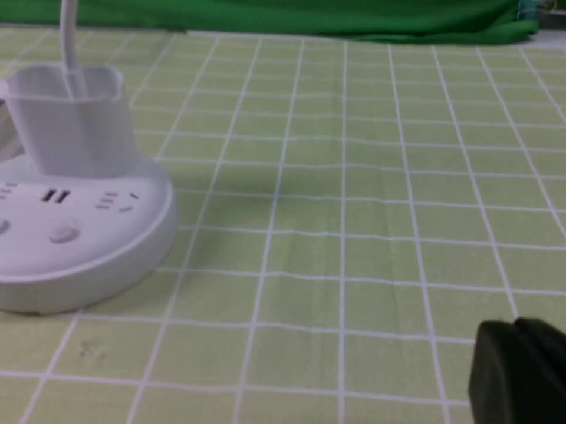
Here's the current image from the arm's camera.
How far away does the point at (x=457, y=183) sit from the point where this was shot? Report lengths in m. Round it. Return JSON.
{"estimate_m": 0.39}
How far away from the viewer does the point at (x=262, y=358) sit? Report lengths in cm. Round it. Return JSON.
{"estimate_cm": 27}
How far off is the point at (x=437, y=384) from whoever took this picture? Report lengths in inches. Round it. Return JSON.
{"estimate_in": 10}
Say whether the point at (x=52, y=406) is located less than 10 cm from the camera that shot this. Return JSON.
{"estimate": false}
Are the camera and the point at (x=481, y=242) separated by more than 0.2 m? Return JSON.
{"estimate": true}
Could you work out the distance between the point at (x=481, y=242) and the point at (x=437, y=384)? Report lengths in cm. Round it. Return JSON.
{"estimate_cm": 12}
